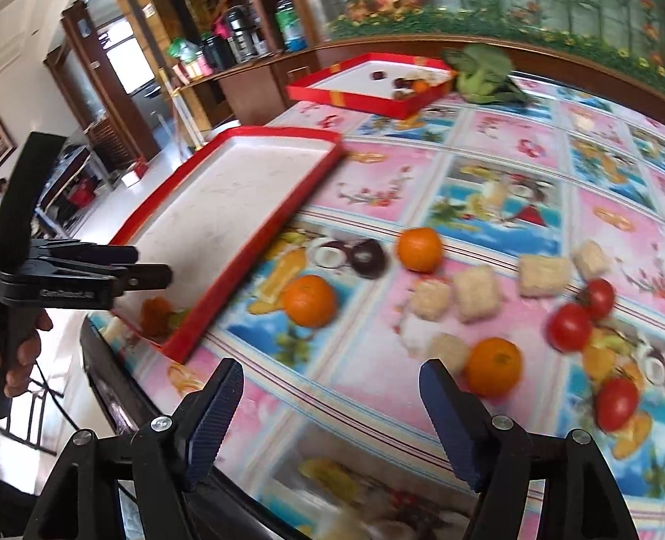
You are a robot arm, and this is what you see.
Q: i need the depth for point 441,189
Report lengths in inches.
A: Around 10.6 inches
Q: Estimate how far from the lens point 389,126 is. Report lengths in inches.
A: Around 14.8 inches
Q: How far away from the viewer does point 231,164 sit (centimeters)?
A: Around 38.2 centimeters
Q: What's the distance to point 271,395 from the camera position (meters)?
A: Around 0.182 meters
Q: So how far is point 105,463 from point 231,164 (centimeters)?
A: Around 39.4 centimeters
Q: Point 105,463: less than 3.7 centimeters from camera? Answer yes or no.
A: No
